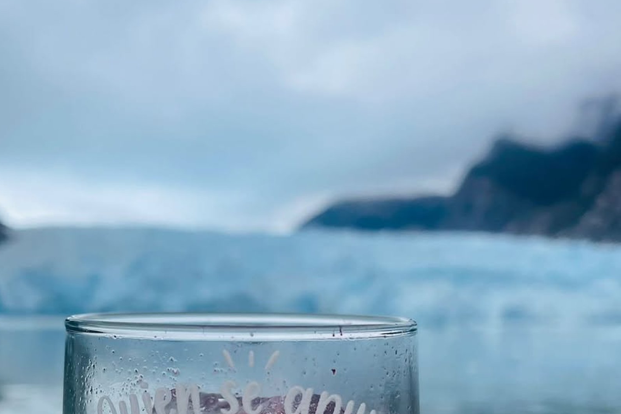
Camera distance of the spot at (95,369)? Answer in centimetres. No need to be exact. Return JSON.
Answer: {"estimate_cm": 28}
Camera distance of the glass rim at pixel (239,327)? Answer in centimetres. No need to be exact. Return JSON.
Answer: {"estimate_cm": 26}
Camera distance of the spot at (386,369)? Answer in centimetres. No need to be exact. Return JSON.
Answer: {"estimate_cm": 28}
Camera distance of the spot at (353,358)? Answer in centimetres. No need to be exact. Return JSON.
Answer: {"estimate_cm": 27}
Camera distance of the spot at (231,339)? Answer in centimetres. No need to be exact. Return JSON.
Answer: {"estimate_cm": 26}
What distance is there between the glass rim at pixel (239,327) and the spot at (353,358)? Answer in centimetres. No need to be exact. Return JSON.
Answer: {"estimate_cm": 3}
